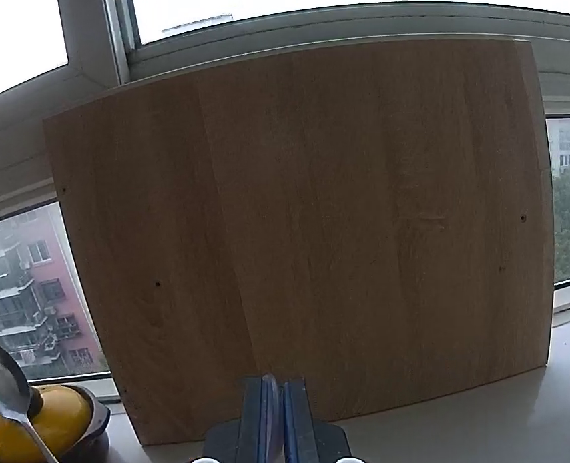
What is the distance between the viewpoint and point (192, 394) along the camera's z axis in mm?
445

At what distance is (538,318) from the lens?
1.484 ft

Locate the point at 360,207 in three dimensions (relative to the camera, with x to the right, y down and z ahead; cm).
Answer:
(7.7, -2.5, 41.4)

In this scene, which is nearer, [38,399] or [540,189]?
[38,399]

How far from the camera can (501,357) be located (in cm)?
46.0

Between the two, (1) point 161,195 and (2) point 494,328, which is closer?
(1) point 161,195

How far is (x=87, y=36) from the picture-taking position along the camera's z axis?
0.377 meters

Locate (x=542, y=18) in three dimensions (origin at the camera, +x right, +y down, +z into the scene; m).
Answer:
(0.361, -0.312, 0.439)

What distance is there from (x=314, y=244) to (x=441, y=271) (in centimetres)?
14.8

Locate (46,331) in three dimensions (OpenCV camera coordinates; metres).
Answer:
(-0.387, 0.153, 0.571)

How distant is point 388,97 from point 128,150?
265 millimetres

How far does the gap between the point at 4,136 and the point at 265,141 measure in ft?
1.023

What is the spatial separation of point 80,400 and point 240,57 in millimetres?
425

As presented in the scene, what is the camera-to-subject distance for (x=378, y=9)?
438mm

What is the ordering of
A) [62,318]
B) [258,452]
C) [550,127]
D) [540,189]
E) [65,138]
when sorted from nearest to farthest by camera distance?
1. [258,452]
2. [65,138]
3. [540,189]
4. [550,127]
5. [62,318]

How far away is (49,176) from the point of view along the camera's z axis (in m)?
0.412

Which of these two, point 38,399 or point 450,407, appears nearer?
point 38,399

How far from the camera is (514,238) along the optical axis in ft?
1.407

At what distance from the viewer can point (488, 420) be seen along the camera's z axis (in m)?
0.396

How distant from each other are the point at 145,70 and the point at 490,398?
1.852ft

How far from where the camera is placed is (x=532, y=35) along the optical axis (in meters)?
0.438

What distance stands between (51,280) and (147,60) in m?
0.355

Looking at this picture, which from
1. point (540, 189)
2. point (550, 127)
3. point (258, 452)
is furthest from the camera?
point (550, 127)
